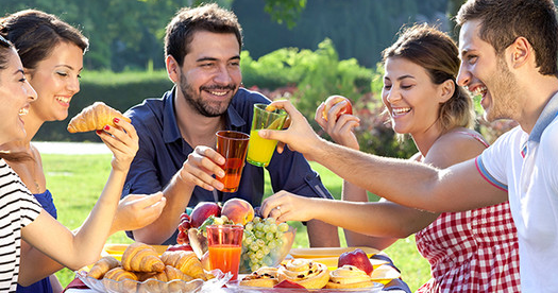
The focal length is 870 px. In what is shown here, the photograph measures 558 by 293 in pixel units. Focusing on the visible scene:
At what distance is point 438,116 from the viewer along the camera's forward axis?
4168 mm

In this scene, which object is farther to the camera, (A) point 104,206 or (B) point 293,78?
(B) point 293,78

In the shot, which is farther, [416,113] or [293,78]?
[293,78]

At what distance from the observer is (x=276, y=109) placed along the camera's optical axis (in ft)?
11.5

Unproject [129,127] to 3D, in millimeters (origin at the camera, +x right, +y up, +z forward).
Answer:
(-530, 66, 3064)

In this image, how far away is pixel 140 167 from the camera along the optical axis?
15.0ft

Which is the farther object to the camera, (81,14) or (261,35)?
(261,35)

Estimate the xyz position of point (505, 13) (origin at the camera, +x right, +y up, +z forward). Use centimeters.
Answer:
(76, 45, 292)

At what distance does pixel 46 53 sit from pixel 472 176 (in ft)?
6.23

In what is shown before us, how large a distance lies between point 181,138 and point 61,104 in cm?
94

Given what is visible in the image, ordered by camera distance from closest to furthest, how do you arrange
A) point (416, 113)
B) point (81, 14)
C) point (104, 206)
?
point (104, 206) < point (416, 113) < point (81, 14)

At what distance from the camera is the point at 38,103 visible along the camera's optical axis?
3.85m

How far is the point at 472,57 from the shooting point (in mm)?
3012

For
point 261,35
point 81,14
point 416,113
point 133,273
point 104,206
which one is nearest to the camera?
point 133,273

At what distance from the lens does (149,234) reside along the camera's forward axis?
3.98 metres

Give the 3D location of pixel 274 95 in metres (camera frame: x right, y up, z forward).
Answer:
(-0.12, 1.42, 23.91)

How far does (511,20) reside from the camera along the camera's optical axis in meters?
2.91

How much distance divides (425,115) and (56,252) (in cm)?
191

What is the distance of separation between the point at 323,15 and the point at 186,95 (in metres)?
55.0

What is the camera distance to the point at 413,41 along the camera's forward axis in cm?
412

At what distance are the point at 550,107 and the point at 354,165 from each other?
1012 millimetres

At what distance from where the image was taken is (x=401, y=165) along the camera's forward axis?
3648 mm

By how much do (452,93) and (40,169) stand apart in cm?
197
